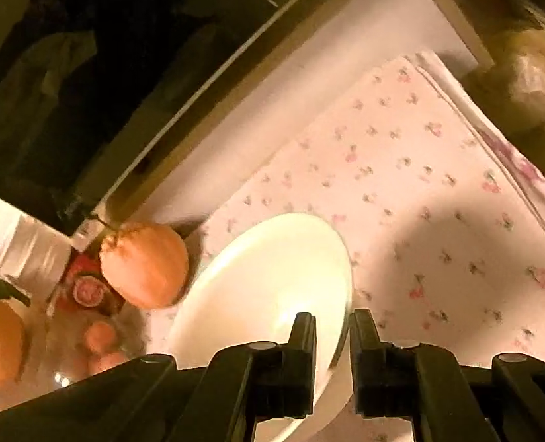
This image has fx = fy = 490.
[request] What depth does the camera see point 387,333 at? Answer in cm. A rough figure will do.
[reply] 33
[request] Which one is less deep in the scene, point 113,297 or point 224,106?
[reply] point 224,106
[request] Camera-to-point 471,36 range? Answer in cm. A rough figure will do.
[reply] 50
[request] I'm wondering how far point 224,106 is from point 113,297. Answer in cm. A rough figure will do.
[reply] 28
